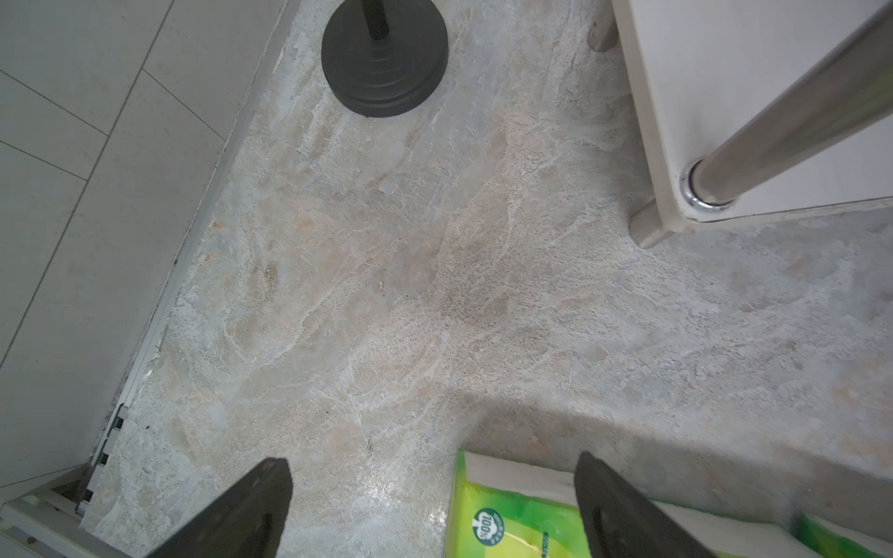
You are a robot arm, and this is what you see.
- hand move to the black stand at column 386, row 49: left by 1.6 inches; up by 5.5 inches; forward by 9.9 inches
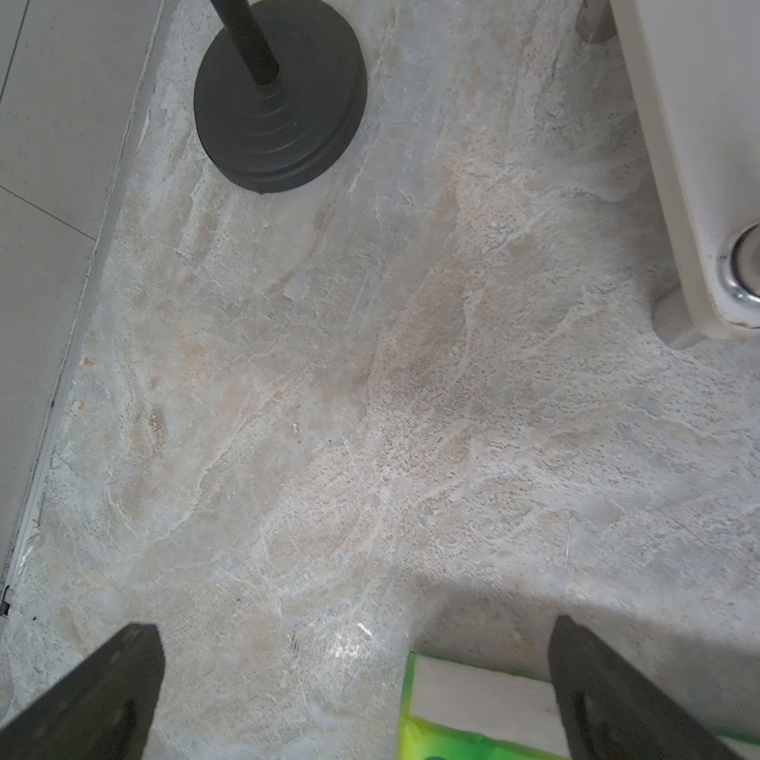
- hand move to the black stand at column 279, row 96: left by 1.8 inches; up by 4.8 inches; forward by 9.3 inches
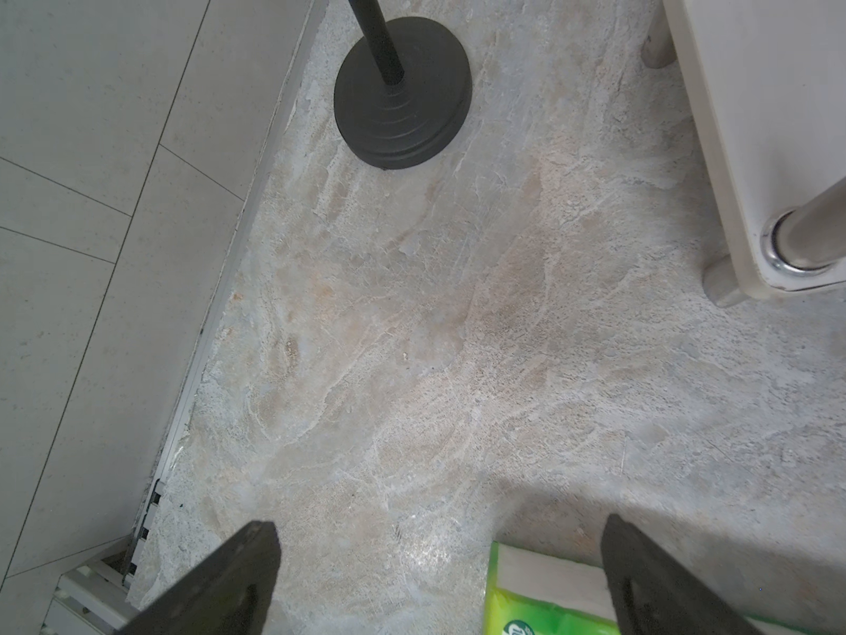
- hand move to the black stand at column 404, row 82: left by 1.1 inches; up by 4.9 inches; forward by 10.0 inches
